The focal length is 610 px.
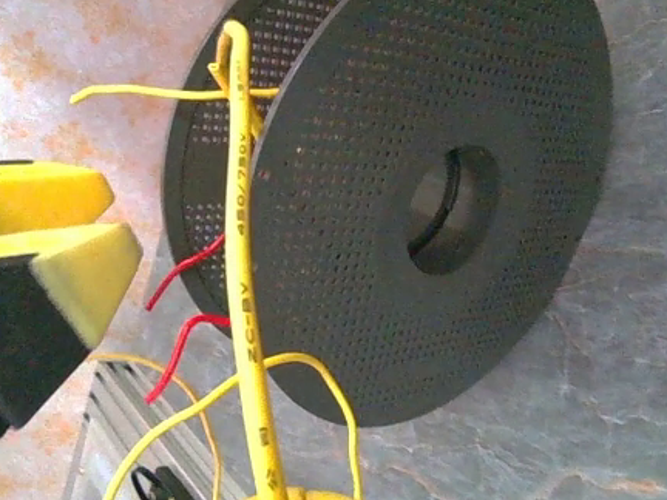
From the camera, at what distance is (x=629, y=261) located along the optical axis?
0.961 ft

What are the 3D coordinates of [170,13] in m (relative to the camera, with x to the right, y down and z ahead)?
(-0.182, -0.264, 0.683)

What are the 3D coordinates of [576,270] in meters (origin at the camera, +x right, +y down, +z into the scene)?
(0.123, 0.011, 0.311)

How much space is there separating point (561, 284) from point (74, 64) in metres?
0.548

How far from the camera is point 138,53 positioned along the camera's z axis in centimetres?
67.3

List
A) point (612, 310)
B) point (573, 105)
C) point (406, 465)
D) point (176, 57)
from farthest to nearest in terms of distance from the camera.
point (176, 57)
point (406, 465)
point (612, 310)
point (573, 105)

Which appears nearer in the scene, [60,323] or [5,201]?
[60,323]

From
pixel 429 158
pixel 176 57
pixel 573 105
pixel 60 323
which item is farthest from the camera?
pixel 176 57

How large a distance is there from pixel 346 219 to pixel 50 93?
536 millimetres

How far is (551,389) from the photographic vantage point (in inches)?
12.16

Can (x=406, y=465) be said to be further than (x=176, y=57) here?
No

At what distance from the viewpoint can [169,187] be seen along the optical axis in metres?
0.235

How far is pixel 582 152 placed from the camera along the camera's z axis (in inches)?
11.06

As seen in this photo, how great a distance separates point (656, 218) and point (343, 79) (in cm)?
18.1

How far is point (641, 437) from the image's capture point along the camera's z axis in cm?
27.4

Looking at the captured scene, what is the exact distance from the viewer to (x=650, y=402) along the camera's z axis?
274 mm

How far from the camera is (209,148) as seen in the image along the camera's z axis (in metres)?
0.239

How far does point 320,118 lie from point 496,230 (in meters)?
0.112

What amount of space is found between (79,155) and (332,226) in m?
0.544

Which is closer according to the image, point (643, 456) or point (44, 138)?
point (643, 456)

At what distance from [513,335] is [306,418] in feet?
0.641

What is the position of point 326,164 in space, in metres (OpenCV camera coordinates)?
(-0.002, -0.027, 0.197)

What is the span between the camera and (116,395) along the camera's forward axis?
69.2cm
